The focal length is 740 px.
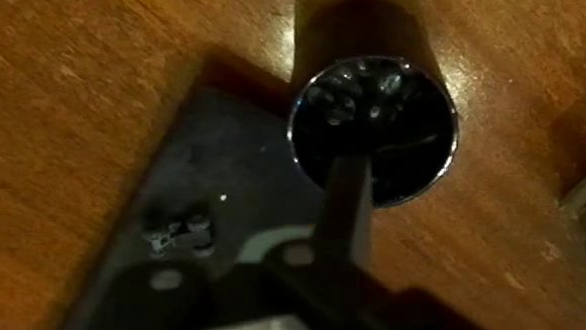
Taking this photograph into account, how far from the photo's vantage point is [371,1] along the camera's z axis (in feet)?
1.343

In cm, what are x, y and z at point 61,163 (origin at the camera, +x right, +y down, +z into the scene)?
(-13.4, -0.2, 47.3)

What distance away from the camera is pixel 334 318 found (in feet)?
0.325

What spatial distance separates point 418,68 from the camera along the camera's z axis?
33.7 centimetres

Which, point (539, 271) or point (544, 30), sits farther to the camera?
point (539, 271)

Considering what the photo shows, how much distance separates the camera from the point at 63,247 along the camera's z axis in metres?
0.502

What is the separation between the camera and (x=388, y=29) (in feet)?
1.199

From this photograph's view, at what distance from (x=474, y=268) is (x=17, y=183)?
293 mm

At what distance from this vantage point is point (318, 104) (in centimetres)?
42.4

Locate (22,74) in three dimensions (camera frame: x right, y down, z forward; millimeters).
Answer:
(-148, -52, 445)

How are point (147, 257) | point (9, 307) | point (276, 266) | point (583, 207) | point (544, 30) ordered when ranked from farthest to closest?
point (9, 307)
point (147, 257)
point (583, 207)
point (544, 30)
point (276, 266)

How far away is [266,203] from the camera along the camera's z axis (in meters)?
0.470

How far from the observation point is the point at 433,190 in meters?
0.475

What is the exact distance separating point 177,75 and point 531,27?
0.684 ft

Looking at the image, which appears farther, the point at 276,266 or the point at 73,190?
the point at 73,190

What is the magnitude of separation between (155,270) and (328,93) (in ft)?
1.038

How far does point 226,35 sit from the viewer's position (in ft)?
1.409

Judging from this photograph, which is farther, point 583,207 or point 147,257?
point 147,257

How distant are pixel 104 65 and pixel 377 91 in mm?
155

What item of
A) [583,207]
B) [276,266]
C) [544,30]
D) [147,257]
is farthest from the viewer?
[147,257]

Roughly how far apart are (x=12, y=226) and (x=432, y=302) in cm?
44.1

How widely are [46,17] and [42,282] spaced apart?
179 millimetres

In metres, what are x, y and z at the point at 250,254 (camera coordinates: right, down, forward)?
(-0.025, 0.056, 0.489)
